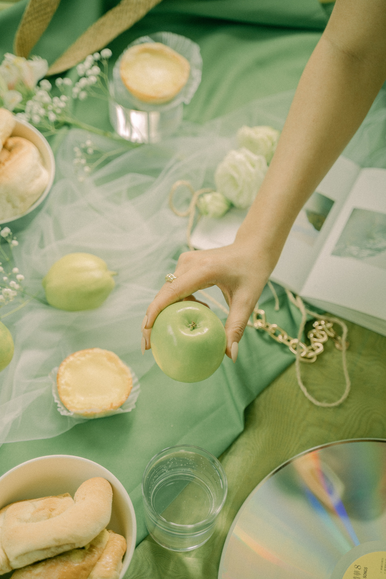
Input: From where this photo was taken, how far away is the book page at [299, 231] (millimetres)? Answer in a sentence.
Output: The book page at [299, 231] is at a depth of 656 millimetres.
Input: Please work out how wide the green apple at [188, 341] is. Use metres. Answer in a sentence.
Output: The width across the green apple at [188, 341] works out to 0.070 metres.
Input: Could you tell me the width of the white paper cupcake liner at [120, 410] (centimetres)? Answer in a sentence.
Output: From the image, the width of the white paper cupcake liner at [120, 410] is estimated at 8.2 centimetres.
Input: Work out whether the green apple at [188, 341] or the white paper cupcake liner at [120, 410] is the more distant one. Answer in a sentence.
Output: Between the green apple at [188, 341] and the white paper cupcake liner at [120, 410], the one lying at greater depth is the white paper cupcake liner.
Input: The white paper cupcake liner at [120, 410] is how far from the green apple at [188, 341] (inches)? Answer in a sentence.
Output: The white paper cupcake liner at [120, 410] lies at a distance from the green apple at [188, 341] of about 4.9 inches.
